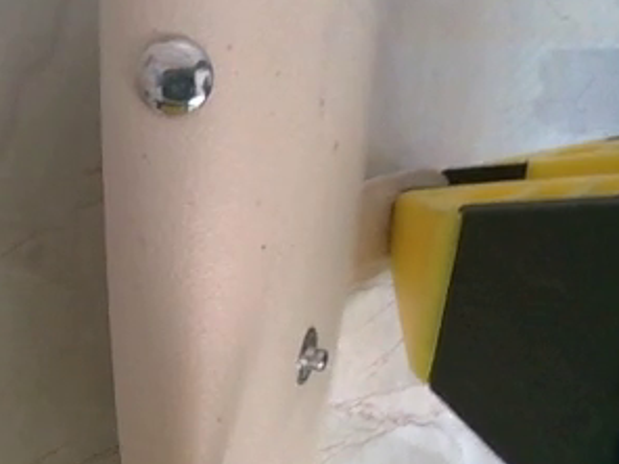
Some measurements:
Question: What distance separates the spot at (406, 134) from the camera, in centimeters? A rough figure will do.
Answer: Estimated at 19 cm.

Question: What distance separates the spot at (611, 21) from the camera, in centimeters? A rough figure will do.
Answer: Estimated at 32 cm.

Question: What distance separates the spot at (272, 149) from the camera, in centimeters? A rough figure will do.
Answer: Estimated at 8 cm.

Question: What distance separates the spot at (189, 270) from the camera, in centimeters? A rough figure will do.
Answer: Estimated at 8 cm.

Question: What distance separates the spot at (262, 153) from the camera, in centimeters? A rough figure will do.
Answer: Estimated at 8 cm.

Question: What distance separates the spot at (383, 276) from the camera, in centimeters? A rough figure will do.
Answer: Estimated at 19 cm.

